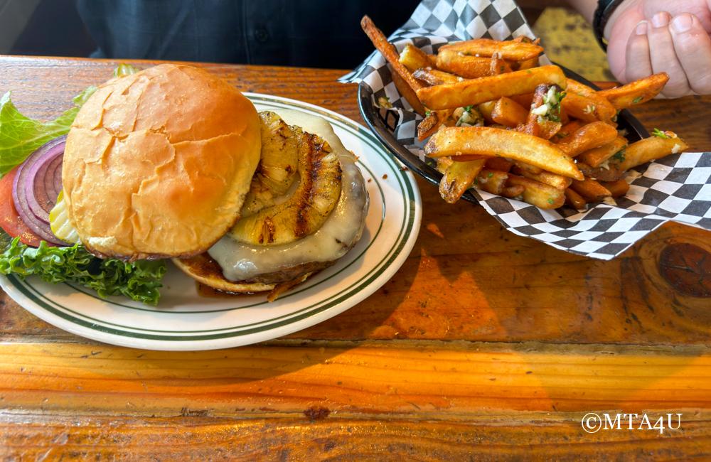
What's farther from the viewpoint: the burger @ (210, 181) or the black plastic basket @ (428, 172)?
the black plastic basket
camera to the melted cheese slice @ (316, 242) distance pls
about 32.8cm
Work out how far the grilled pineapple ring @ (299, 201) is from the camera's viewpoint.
about 33.3cm
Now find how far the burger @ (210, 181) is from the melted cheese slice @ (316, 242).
about 6.7cm
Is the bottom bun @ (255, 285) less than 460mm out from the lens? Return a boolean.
true
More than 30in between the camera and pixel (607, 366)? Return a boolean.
false
